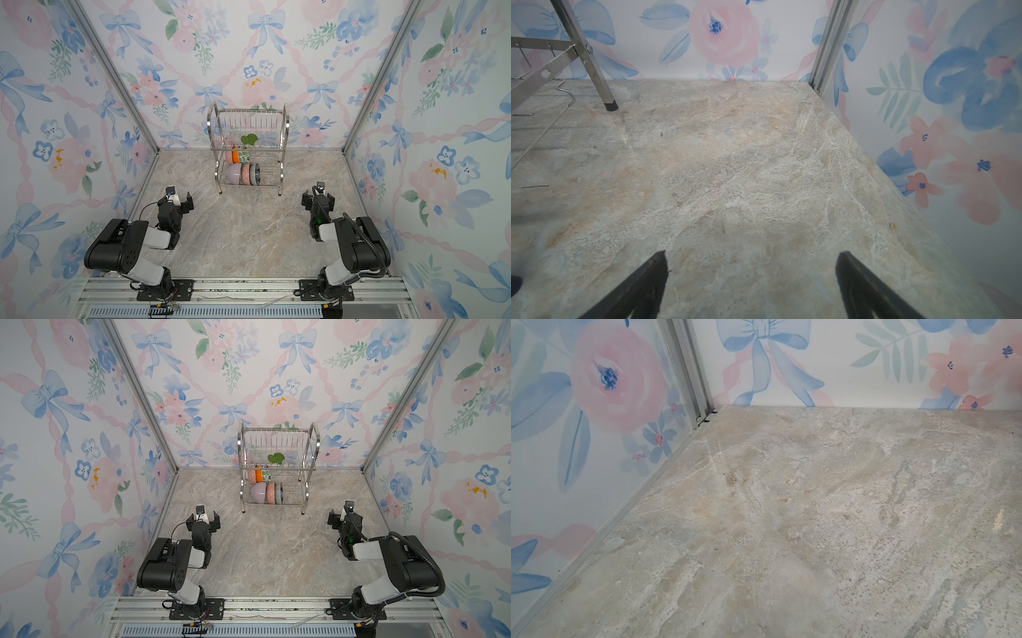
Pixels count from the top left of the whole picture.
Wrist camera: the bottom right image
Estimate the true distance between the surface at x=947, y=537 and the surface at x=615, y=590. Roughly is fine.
27 cm
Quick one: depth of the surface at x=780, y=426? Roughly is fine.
41 cm
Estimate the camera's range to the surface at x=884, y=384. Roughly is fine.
43 cm
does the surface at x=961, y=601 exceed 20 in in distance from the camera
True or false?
false
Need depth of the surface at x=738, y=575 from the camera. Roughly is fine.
23 cm
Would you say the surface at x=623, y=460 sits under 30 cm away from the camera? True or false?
false
